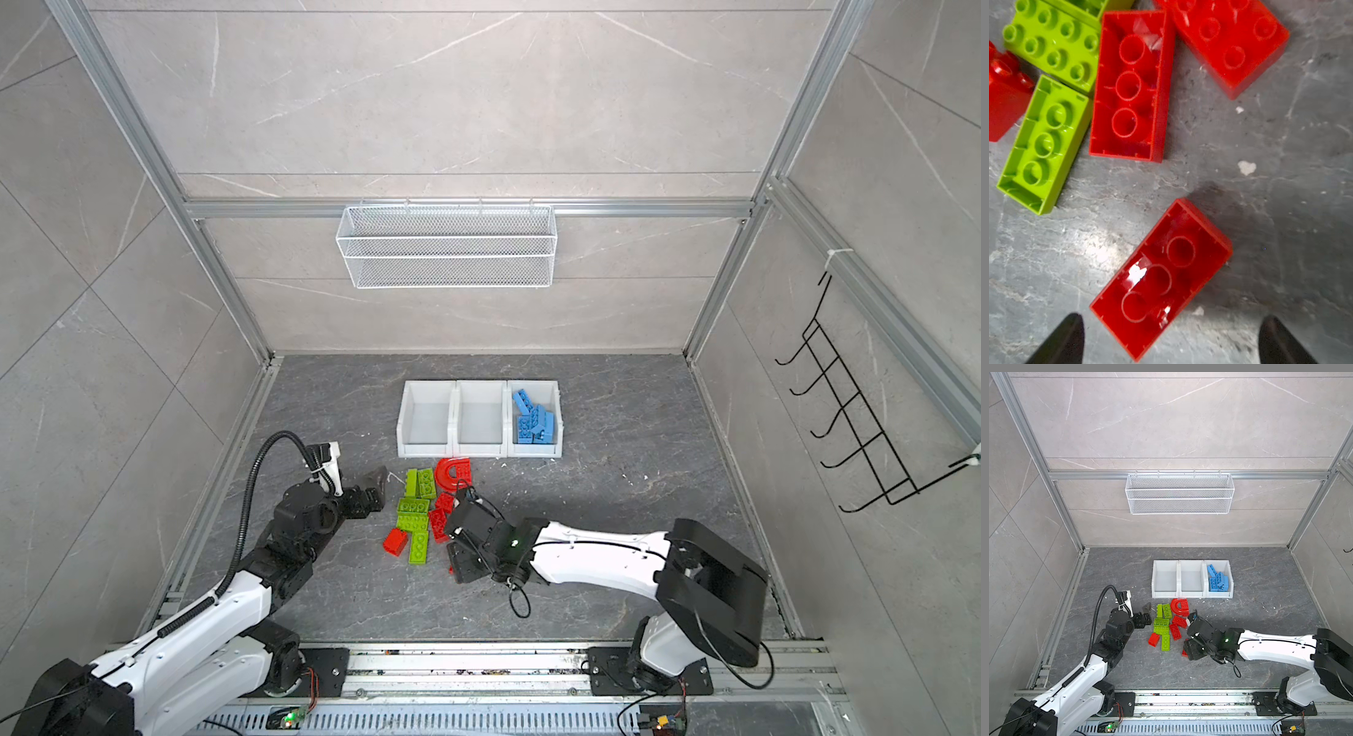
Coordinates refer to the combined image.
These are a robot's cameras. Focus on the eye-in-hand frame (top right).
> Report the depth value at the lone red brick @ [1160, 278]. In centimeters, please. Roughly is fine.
12
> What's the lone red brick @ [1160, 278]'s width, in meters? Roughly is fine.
0.03
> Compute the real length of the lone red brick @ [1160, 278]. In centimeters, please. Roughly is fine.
7
